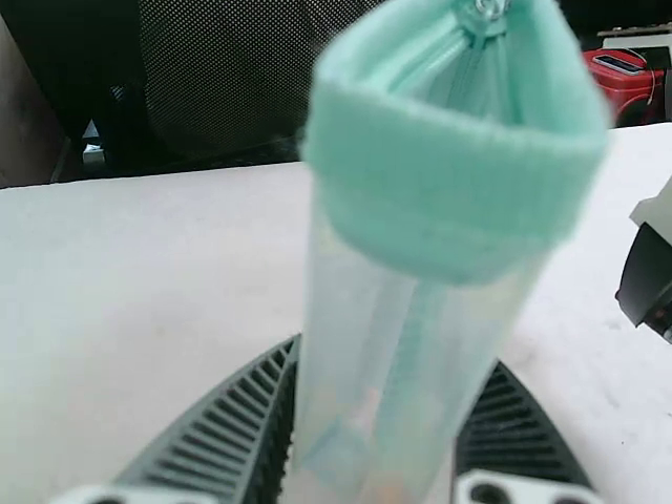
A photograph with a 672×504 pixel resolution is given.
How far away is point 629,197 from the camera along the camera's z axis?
0.362 meters

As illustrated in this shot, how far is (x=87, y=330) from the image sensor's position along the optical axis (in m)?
0.288

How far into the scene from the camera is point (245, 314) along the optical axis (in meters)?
0.291

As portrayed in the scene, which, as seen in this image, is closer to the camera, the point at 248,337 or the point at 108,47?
the point at 248,337

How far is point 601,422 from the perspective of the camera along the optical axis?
0.782 ft

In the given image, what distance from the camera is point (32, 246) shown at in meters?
0.344

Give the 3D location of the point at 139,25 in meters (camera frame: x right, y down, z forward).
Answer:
(-0.251, -0.287, 0.608)

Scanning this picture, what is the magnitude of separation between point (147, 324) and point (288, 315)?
86mm

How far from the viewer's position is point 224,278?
0.314m

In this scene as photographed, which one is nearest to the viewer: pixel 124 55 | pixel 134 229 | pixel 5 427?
pixel 5 427

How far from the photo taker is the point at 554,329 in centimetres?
27.9

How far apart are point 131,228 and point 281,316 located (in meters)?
0.147

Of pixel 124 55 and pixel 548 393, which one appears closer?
pixel 548 393

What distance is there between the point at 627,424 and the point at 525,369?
0.053 meters

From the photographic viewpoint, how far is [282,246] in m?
0.333

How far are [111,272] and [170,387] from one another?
10.7 cm

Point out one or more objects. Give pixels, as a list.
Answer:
- pouch (420, 273)

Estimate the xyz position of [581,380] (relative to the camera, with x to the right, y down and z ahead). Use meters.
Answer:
(0.132, 0.070, 0.255)
